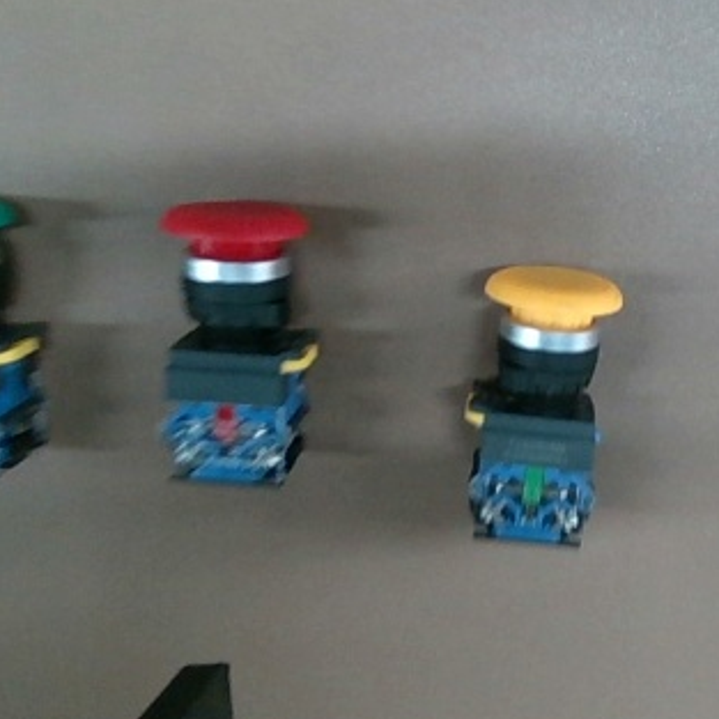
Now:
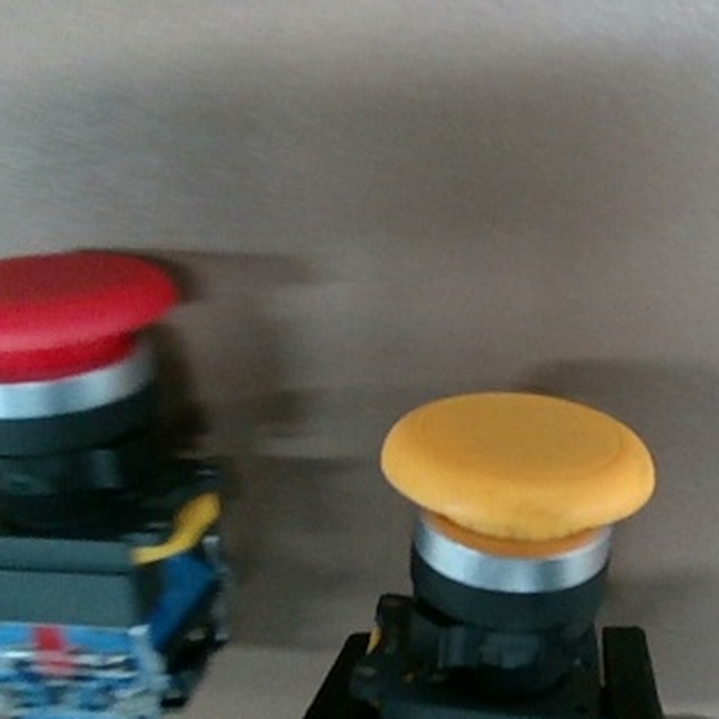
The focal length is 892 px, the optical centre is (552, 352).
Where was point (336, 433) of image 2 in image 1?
[386, 315]
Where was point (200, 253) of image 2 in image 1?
[321, 207]
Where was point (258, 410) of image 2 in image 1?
[340, 299]
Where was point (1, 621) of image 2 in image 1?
[201, 401]
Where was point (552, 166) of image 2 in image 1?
[519, 167]
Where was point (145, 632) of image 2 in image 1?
[283, 412]
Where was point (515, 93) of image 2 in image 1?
[501, 126]
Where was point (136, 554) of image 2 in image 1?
[283, 365]
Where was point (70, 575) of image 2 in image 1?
[244, 375]
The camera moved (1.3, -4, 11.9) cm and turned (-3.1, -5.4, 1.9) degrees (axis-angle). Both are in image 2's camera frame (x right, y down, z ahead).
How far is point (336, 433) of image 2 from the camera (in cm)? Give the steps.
In image 1: (386, 315)
Lens distortion: small
Without the rotation = (386, 315) rotated by (3.1, 5.4, -1.9) degrees = (469, 271)
Shift in y = 271 - 433 = -162 px
Pixels from centre = 271 - 352 = -81 px
Depth = (focal length * move down - pixels from centre * move ahead) / shift = (892 * (-4) - (-81) * 11.9) / (-162) = (-3568 - (-963.9)) / (-162) = -2604.1 / (-162) = 16.1 cm
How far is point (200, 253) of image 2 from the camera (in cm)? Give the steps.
In image 1: (321, 207)
Lens distortion: small
Without the rotation = (321, 207) rotated by (3.1, 5.4, -1.9) degrees = (402, 167)
Shift in x = 402 - 200 = 202 px
Pixels from centre = 402 - 552 = -150 px
Depth = (focal length * move right - pixels from centre * move ahead) / shift = (892 * 1.3 - (-150) * 11.9) / 202 = (1159.6 - (-1785)) / 202 = 2944.6 / 202 = 14.6 cm
